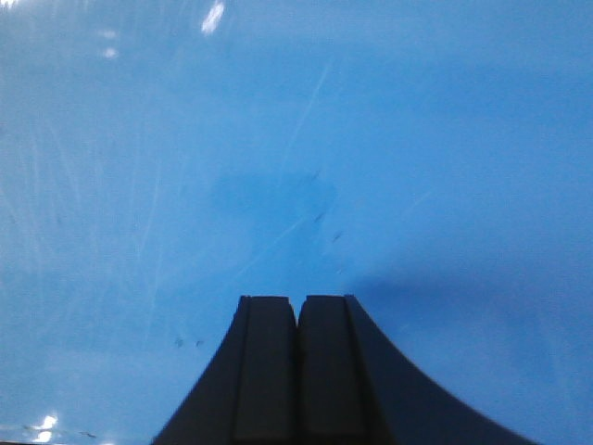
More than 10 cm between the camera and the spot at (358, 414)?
no
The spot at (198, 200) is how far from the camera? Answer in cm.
16.5
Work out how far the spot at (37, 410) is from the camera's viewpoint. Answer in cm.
18.1
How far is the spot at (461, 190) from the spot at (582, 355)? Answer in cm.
8.0
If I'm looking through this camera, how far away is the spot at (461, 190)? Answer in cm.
16.4
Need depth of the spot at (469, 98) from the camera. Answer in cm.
16.0
